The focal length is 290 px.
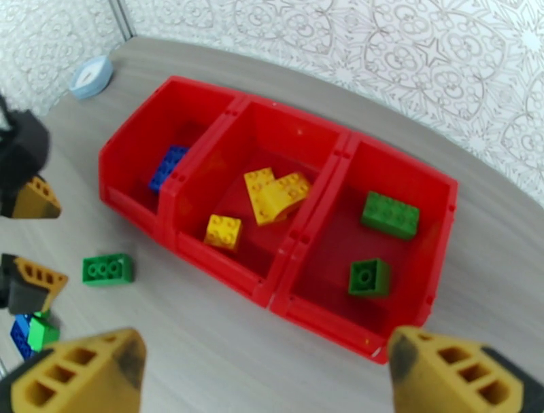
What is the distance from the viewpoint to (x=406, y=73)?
33.8cm

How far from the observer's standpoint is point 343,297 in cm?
26.6

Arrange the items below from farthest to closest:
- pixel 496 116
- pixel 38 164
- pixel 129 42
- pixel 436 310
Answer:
pixel 129 42 → pixel 496 116 → pixel 436 310 → pixel 38 164

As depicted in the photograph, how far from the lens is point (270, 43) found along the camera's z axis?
1.437ft

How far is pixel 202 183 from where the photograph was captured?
10.85 inches

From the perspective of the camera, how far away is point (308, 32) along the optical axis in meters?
0.378

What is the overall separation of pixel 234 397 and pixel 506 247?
37.8cm

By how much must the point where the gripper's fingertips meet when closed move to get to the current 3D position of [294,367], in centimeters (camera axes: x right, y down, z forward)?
(2.0, 10.3, 15.1)

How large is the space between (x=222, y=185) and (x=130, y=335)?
0.791ft

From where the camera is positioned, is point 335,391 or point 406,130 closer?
point 335,391

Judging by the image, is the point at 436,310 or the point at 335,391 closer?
the point at 335,391

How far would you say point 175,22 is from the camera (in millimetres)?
500

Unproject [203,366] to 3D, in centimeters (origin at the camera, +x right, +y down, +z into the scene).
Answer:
(-6.7, 15.7, 24.4)

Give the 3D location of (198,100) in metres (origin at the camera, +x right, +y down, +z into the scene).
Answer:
(-0.091, -0.135, 0.334)

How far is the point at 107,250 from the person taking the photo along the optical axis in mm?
307

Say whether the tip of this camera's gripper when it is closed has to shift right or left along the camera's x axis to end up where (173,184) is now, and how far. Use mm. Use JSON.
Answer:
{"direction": "left", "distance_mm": 90}

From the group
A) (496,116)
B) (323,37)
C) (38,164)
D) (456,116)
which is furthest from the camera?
(323,37)

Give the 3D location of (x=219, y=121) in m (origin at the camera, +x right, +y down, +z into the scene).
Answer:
(-0.052, -0.089, 0.279)

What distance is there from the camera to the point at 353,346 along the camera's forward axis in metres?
0.215

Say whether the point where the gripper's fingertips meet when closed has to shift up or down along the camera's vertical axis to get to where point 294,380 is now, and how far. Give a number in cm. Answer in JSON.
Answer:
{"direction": "down", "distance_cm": 11.6}

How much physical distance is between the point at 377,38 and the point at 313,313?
357 mm

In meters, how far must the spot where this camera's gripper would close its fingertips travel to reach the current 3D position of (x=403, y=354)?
0.045

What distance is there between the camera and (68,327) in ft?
0.857

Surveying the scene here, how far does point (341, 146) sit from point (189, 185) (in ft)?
0.473

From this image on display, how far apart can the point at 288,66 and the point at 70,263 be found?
0.472m

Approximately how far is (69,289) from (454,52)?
0.586 metres

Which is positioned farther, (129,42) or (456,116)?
(129,42)
